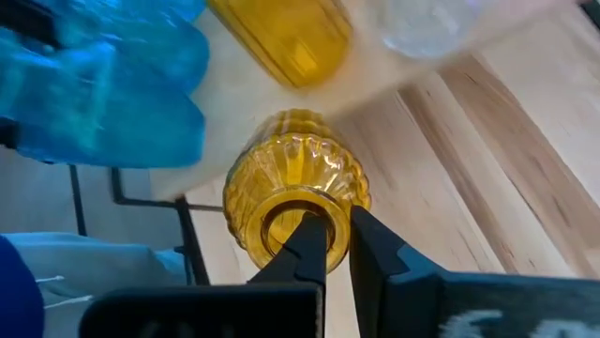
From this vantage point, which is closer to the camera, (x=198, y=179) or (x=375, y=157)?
(x=198, y=179)

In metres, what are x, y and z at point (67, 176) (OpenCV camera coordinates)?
(-1.592, 0.047, 2.027)

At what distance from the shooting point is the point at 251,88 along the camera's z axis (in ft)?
0.77

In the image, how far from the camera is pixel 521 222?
0.27 metres

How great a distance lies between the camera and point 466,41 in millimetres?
177

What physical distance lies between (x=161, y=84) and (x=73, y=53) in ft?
0.15

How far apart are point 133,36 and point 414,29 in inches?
7.29

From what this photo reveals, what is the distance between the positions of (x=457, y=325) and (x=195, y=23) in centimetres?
30.2

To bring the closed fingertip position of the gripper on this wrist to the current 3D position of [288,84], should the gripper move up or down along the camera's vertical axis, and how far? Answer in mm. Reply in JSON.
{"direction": "up", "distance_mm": 78}

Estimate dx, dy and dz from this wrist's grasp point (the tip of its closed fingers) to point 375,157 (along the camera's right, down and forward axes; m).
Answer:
(0.067, -0.032, 0.227)

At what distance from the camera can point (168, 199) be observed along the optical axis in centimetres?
25.4

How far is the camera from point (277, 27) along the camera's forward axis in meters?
0.17

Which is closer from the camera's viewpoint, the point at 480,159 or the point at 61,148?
the point at 61,148

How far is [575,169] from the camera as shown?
0.26 meters

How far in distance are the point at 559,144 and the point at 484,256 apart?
4.75 inches

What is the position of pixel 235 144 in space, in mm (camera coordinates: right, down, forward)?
(-52, -20, 232)

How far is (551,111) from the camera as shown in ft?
0.91

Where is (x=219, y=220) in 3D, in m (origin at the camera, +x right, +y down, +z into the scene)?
(-0.113, 0.066, 0.405)

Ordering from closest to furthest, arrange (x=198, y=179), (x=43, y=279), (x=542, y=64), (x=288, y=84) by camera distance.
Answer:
(x=288, y=84) < (x=198, y=179) < (x=542, y=64) < (x=43, y=279)

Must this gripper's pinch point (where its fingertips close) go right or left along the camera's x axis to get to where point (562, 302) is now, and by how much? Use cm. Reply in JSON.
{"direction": "right", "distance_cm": 1.9}

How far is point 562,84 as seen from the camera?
0.28m

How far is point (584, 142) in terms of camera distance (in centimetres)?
26.3

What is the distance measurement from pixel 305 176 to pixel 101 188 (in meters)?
2.16

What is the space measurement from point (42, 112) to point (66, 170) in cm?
241.1

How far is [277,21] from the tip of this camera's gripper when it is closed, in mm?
118

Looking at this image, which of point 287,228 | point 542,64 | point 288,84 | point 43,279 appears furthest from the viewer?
point 43,279

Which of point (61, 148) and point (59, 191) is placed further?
point (59, 191)
